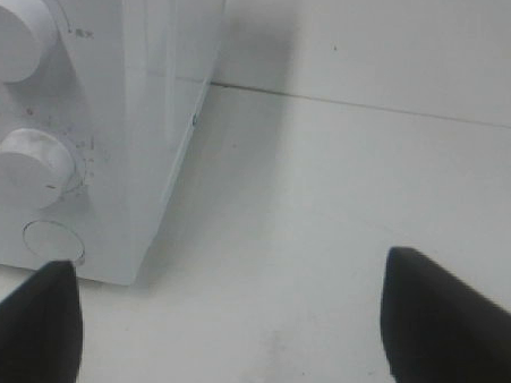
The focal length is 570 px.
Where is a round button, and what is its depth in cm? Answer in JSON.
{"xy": [52, 239], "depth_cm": 31.1}
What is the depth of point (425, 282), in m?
0.108
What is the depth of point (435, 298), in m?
0.102
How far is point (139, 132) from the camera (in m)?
0.283
